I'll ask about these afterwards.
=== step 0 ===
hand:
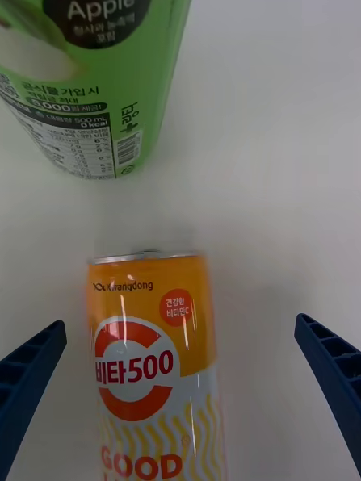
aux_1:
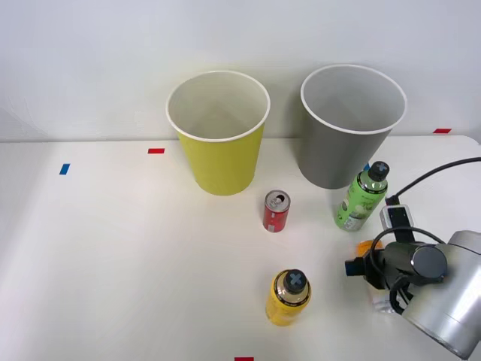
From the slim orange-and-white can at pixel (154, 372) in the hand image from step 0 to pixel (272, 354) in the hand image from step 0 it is 9 centimetres.
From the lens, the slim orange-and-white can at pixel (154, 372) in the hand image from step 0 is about 11 centimetres away.
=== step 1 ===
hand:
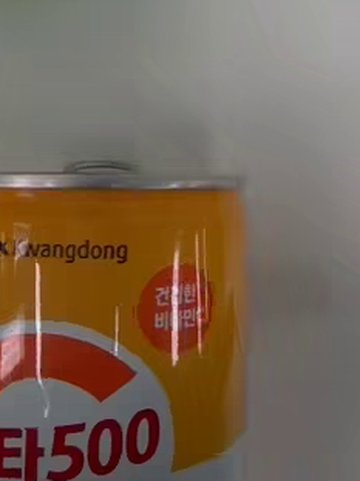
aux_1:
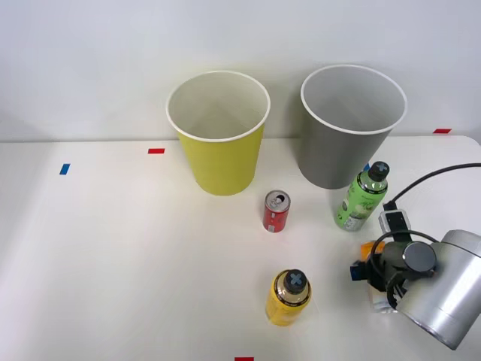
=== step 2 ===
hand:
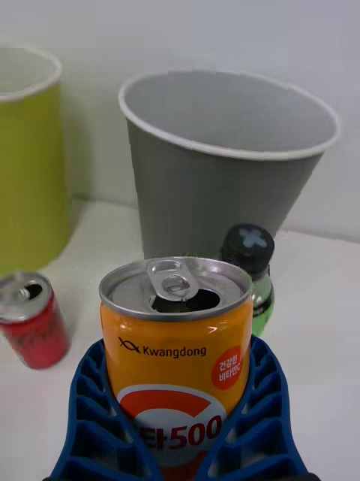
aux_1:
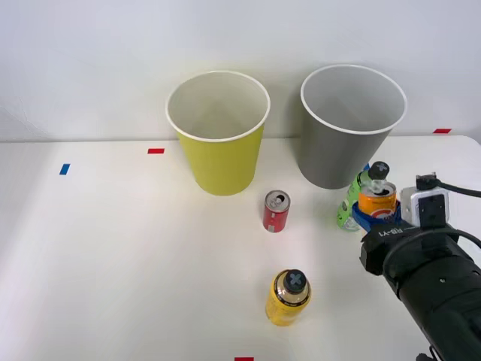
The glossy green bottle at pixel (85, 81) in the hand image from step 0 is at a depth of 7 centimetres.
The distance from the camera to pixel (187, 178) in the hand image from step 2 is 24 centimetres.
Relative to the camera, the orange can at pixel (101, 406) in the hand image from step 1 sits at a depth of 9 centimetres.
